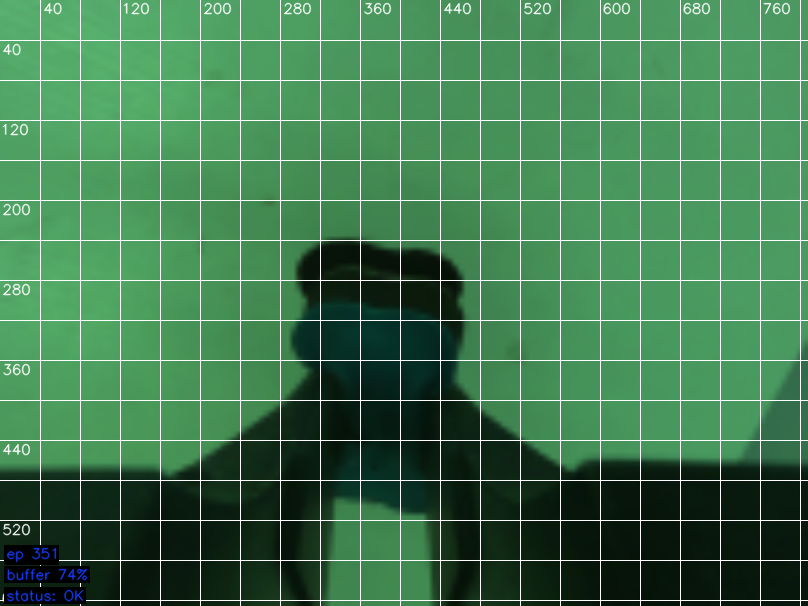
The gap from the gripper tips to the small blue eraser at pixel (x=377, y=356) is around 3.3 cm.
